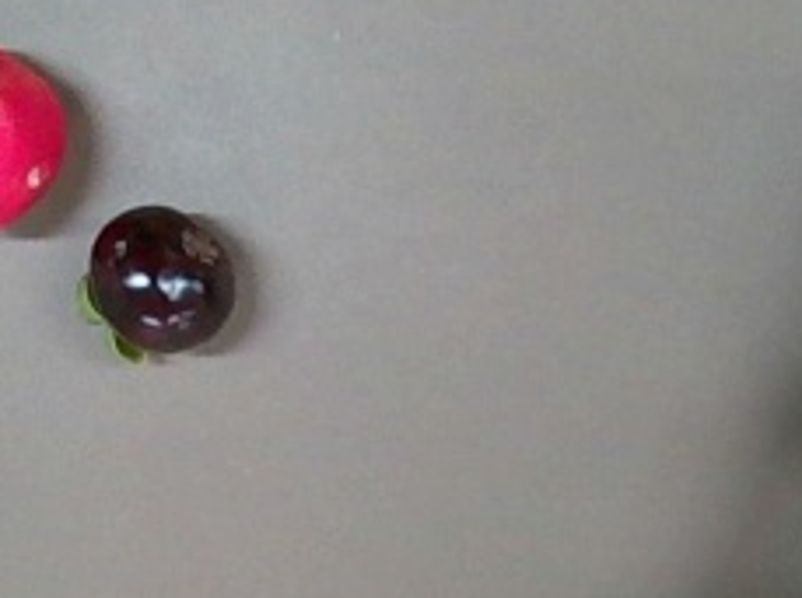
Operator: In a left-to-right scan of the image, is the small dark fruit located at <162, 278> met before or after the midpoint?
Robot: before
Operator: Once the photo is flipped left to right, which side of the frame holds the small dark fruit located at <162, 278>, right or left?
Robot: right
